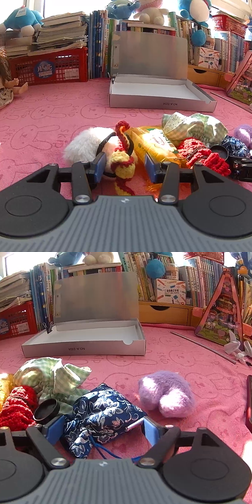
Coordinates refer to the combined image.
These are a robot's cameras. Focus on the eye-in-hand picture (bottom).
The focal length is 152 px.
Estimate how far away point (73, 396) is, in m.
0.185
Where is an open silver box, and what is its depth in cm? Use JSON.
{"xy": [85, 350], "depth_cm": 32.3}
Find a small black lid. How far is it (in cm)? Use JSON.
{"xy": [47, 409], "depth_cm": 14.2}
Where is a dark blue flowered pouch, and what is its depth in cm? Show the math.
Position in the image: (103, 409)
Edges: (82, 395), (112, 440)
Apparent span = sqrt((112 - 82)^2 + (440 - 395)^2) = 54 px
Physical span ≈ 5.7 cm
Distance = focal length * physical span / apparent span = 152 * 5.7 / 54 = 16.0 cm
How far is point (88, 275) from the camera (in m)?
0.463
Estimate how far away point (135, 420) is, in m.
0.148
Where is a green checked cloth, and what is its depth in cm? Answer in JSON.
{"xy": [50, 376], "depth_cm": 18.8}
